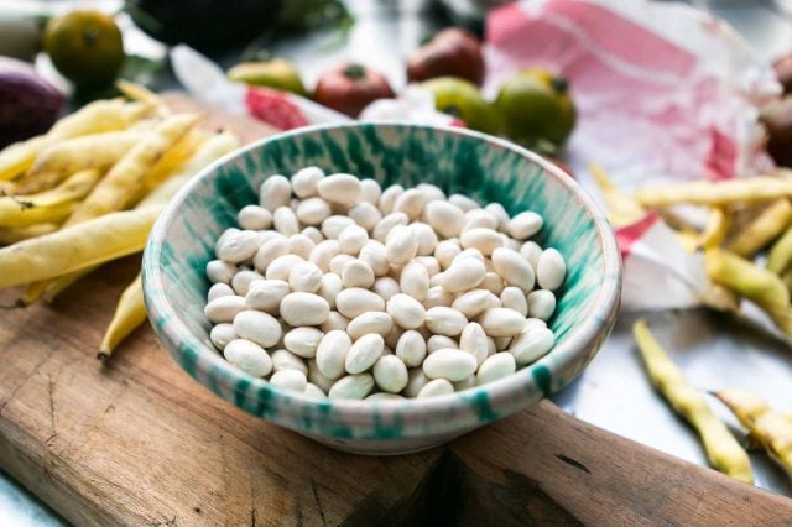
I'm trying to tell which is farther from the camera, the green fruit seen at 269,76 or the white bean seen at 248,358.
green fruit
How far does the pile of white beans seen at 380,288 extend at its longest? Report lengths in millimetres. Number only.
121
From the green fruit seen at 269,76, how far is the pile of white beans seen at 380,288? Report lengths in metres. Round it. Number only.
0.25
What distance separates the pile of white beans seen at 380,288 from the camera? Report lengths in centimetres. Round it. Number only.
38
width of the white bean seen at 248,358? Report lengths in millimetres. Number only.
10
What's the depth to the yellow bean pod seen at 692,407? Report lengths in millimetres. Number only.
422
